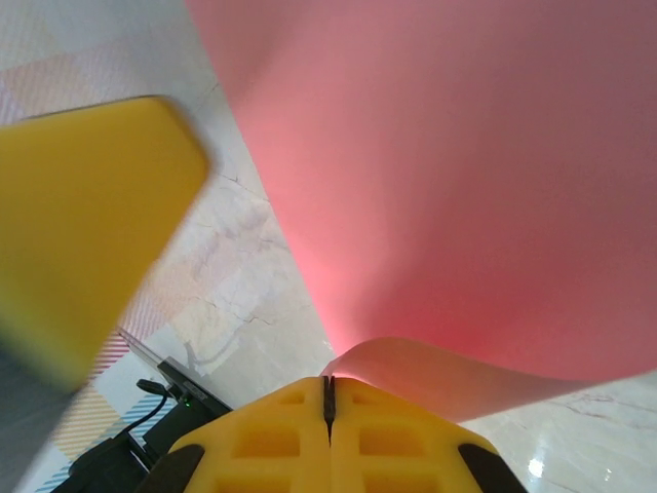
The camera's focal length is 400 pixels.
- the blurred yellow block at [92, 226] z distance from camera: 5.3 cm
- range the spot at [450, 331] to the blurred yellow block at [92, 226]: 7.8 cm
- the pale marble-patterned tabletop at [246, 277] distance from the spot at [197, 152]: 10.5 cm
